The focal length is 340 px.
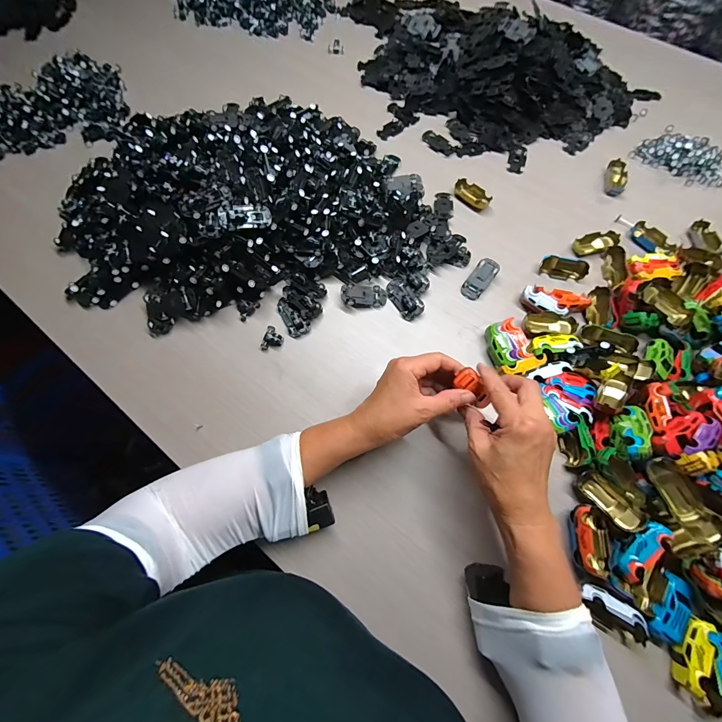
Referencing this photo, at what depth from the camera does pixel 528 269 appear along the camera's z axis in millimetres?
504

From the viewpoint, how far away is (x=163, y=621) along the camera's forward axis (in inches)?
7.98

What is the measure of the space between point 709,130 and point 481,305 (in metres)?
0.571

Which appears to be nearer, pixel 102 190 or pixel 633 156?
pixel 102 190

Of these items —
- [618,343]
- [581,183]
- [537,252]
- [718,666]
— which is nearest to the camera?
[718,666]

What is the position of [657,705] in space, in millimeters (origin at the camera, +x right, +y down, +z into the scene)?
(285, 331, 323)

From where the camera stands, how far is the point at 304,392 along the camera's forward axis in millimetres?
430

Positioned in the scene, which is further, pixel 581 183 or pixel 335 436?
pixel 581 183

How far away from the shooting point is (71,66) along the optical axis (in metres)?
0.644

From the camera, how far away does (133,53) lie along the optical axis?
713 millimetres

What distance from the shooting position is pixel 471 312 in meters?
0.475

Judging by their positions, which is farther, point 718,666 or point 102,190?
point 102,190

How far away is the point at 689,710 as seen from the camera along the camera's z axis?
0.315 metres

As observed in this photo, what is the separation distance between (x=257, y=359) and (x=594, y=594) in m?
0.449

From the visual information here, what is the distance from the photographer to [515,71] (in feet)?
1.846

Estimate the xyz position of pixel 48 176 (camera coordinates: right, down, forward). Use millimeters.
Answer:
(-617, -364, 663)

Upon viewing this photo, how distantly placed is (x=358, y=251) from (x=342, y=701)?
46.3cm

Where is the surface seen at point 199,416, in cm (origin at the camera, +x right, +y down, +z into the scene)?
(-20.1, 6.9, 41.9)

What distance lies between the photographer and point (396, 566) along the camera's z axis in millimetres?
362

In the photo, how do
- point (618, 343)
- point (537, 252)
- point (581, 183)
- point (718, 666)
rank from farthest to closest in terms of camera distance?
point (581, 183) > point (537, 252) > point (618, 343) > point (718, 666)

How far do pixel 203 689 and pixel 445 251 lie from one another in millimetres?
505

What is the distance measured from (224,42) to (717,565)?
3.792 ft

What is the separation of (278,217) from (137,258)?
0.660 feet
